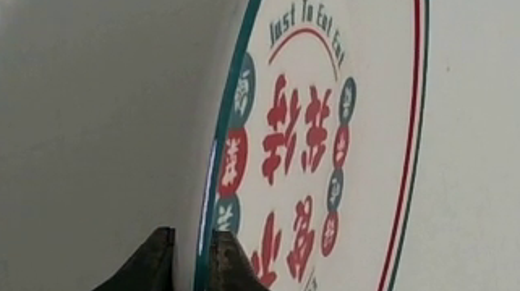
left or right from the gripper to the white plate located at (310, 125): right
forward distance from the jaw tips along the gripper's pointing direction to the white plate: 5.5 cm
